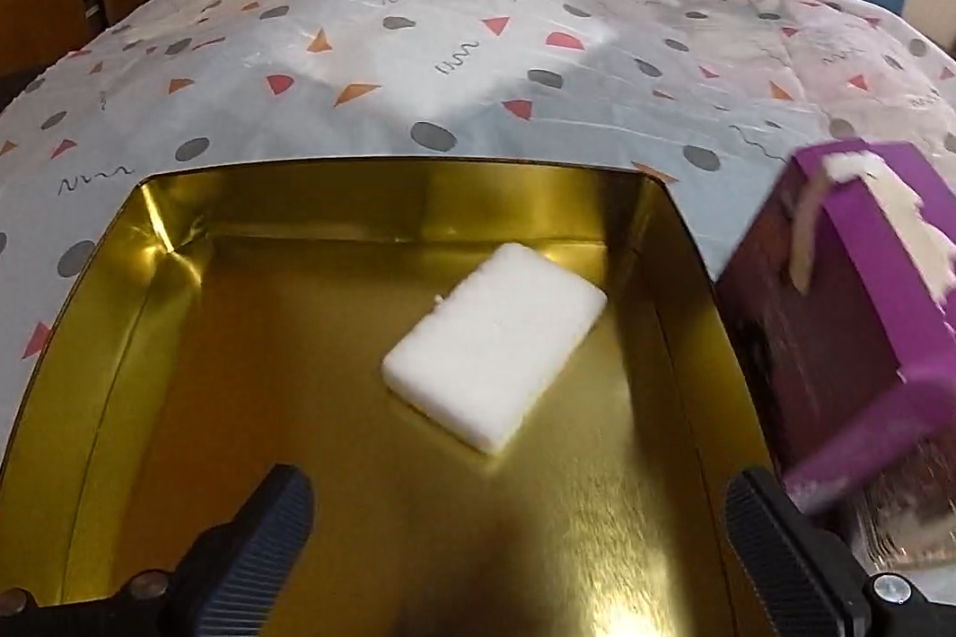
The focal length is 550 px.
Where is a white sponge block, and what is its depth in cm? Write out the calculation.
Location: (494, 347)
Opposite edges: (441, 300), (553, 383)
Apparent span = √((553 - 441)² + (383 - 300)²) = 139 px
True span ≈ 5.9 cm
Distance from the camera = focal length · true span / apparent span = 550 · 5.9 / 139 = 23.3 cm
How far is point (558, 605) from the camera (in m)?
0.182
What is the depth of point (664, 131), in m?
0.407
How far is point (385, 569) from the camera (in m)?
0.184
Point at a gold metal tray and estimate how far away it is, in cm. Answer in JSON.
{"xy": [101, 307], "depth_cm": 20.8}
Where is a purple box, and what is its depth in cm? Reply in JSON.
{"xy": [882, 316], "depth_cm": 13.5}
